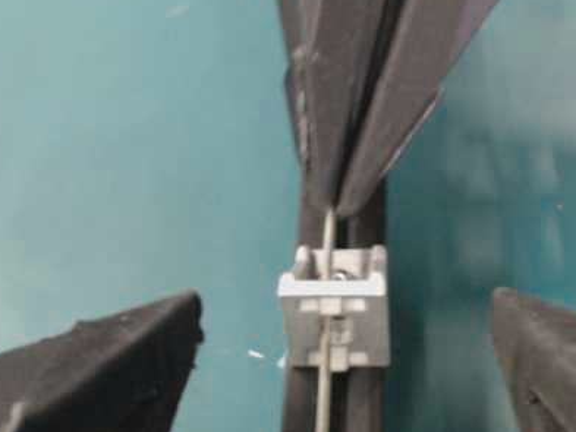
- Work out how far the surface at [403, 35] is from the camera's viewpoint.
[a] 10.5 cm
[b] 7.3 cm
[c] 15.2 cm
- [c] 15.2 cm
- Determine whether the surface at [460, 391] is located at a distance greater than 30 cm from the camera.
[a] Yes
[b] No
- [b] No
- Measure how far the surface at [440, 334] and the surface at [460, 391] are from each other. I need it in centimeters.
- 1.6 cm
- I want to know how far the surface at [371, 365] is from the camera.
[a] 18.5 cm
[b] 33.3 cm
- [a] 18.5 cm
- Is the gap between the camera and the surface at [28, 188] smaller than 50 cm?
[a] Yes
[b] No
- [a] Yes
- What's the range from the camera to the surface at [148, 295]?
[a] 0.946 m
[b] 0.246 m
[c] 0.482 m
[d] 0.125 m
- [b] 0.246 m
